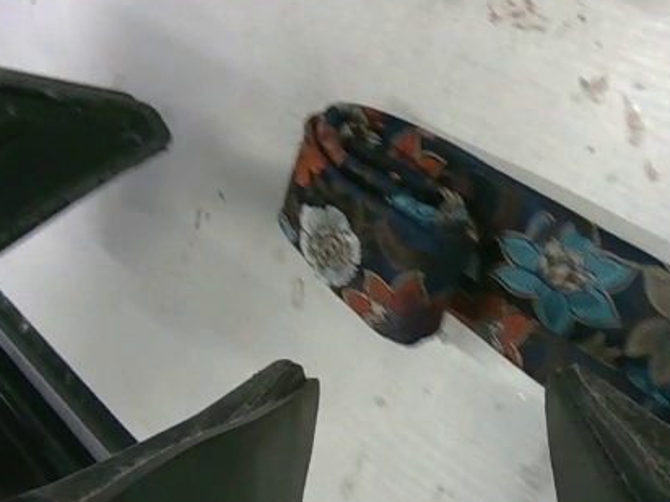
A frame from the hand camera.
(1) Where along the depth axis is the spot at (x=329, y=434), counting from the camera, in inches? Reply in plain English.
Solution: From where the picture was taken, the spot at (x=329, y=434) is about 10.0 in away.
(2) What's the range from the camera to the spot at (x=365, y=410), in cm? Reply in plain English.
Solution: From where the picture was taken, the spot at (x=365, y=410) is about 24.3 cm away.
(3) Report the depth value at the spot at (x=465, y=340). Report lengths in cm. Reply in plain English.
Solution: The depth of the spot at (x=465, y=340) is 21.7 cm.
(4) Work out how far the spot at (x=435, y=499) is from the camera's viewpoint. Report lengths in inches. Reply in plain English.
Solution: The distance from the camera to the spot at (x=435, y=499) is 8.8 in.
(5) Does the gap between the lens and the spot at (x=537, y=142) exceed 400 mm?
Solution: no
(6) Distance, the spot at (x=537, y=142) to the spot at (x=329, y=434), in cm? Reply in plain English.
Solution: The segment joining the spot at (x=537, y=142) and the spot at (x=329, y=434) has a length of 12.7 cm.
